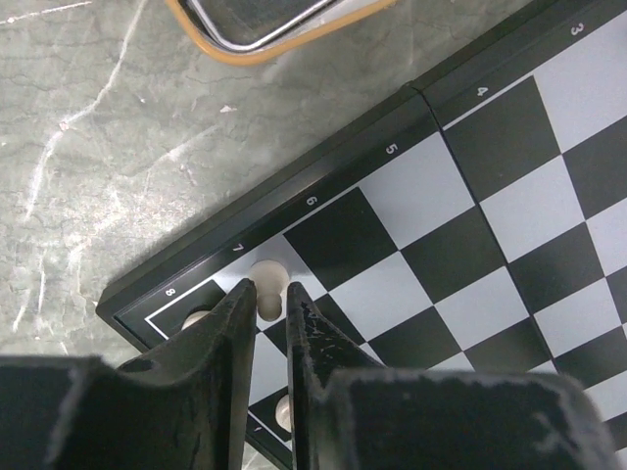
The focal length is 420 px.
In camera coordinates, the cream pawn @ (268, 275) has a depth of 15.2 cm.
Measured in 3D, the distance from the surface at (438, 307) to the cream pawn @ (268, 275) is 7.3 cm.
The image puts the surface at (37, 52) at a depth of 12.8 cm.
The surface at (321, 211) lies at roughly 14.9 cm from the camera.
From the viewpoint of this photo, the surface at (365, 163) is 14.3 cm away.
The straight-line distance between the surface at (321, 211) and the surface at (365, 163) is 2.3 cm.
